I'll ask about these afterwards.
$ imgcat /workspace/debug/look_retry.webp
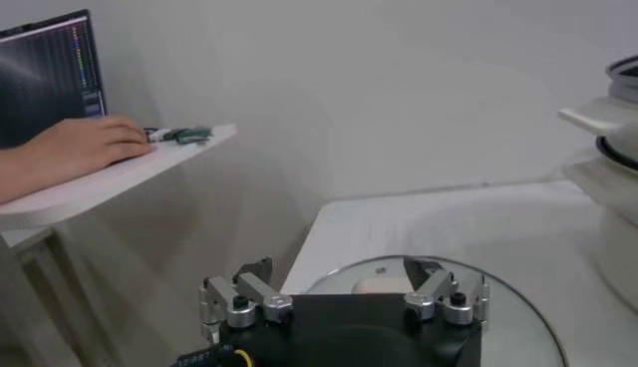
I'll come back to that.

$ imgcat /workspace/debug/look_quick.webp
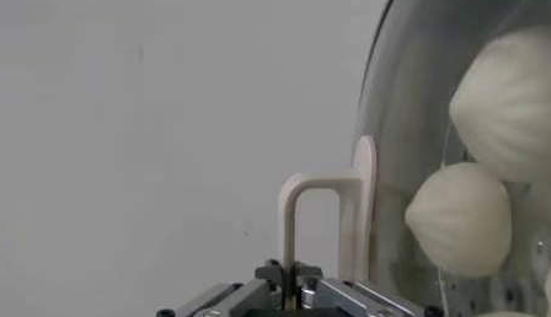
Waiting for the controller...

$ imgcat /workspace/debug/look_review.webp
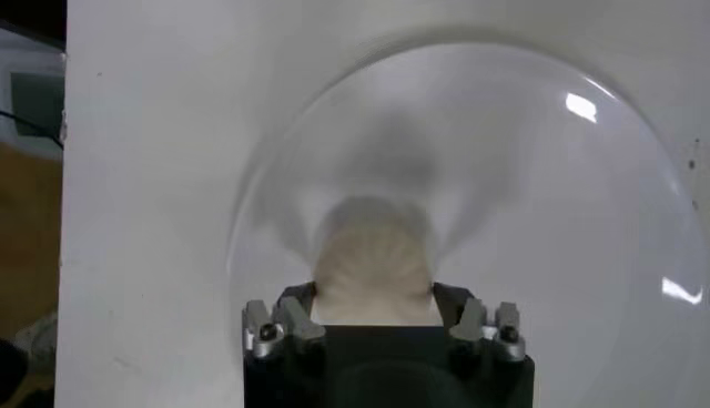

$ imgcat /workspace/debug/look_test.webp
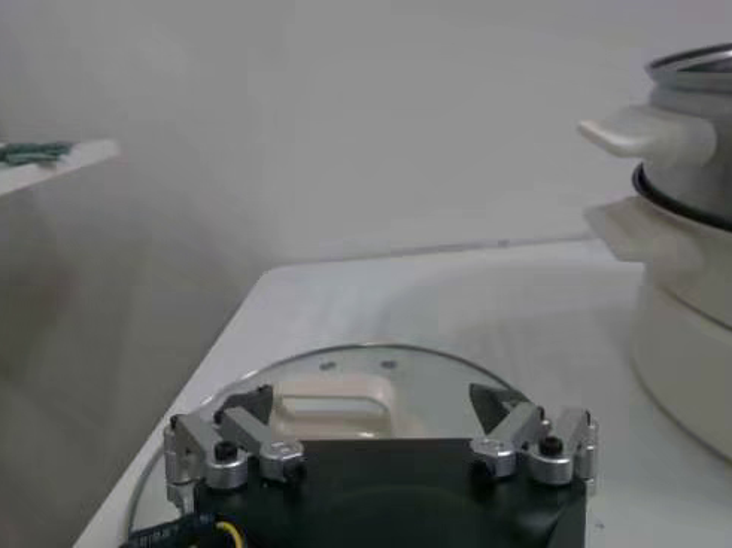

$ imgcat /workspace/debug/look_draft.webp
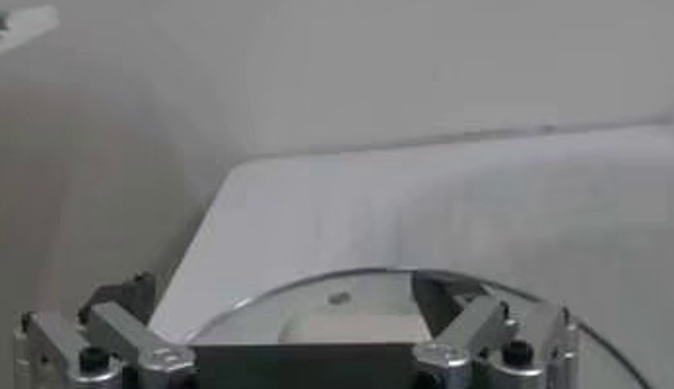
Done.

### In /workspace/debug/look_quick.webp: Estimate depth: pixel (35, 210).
From where the picture was taken, pixel (35, 210) is about 50.0 cm away.

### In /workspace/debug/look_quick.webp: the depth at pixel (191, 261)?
Pixel (191, 261) sits 50.8 cm from the camera.

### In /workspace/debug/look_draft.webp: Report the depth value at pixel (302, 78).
Pixel (302, 78) appears at a camera distance of 65.4 cm.

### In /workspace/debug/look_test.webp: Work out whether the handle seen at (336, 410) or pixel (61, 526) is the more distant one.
Depth comparison of the handle seen at (336, 410) and pixel (61, 526): the farther is pixel (61, 526).

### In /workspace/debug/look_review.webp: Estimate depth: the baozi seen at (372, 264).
Measured from the camera, the baozi seen at (372, 264) is 23.5 cm away.

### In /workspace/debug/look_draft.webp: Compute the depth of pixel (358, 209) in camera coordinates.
Measured from the camera, pixel (358, 209) is 56.6 cm away.

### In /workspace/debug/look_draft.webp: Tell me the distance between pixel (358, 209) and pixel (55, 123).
As the crow flies, pixel (358, 209) to pixel (55, 123) is 38.1 cm.

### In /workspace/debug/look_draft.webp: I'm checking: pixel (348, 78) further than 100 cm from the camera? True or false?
False.

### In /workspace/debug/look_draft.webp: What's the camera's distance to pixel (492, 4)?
Seen from the camera, pixel (492, 4) lies at a depth of 60.6 cm.

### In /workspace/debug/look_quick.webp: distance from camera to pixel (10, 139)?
The distance from the camera to pixel (10, 139) is 49.9 cm.

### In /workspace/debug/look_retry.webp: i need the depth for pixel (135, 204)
Pixel (135, 204) appears at a camera distance of 84.7 cm.

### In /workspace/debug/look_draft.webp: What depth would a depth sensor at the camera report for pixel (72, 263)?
Along the camera's viewing axis, pixel (72, 263) is 78.6 cm out.

